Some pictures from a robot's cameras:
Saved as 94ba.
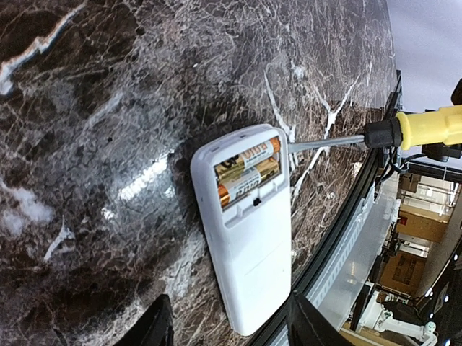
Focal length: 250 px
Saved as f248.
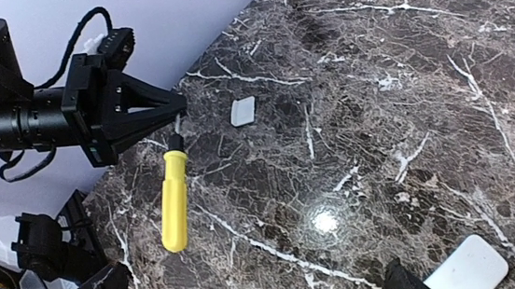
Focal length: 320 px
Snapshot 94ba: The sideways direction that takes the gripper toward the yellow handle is right.
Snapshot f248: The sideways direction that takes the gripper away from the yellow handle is right.
